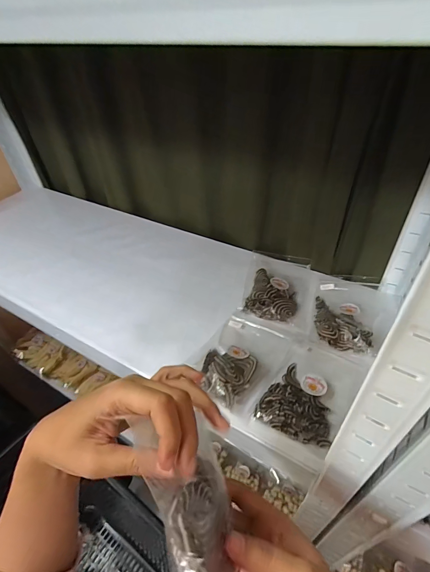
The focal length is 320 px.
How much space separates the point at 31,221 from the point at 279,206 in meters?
0.61

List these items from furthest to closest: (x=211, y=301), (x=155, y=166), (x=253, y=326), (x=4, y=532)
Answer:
(x=155, y=166) → (x=211, y=301) → (x=253, y=326) → (x=4, y=532)

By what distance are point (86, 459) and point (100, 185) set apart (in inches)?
26.69

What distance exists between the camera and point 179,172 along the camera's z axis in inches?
22.63

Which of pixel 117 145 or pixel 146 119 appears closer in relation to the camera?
pixel 146 119

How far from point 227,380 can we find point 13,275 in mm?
438

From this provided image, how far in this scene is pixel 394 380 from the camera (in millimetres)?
182

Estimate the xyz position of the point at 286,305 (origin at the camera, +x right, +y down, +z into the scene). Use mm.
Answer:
(104, 28, 462)

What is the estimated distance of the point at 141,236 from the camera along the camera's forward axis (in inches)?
26.81

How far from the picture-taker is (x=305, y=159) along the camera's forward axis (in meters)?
0.43

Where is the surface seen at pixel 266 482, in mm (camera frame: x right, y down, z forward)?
(106, 407, 652)

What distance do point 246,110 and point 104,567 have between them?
36.57 inches

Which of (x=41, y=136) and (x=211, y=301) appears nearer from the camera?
(x=211, y=301)

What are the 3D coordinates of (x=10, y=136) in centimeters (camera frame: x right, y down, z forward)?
(-52.1, -38.1, 80.3)

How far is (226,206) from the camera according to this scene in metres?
0.57

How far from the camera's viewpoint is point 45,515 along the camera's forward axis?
0.24 metres

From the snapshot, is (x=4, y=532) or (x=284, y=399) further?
(x=284, y=399)

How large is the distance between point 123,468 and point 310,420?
0.22m

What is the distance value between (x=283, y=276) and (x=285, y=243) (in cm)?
5.7

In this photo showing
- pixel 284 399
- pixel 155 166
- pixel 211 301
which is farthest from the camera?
pixel 155 166

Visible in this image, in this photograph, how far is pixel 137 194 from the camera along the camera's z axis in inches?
27.27

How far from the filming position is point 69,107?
0.64m

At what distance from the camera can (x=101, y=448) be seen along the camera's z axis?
19.5 centimetres
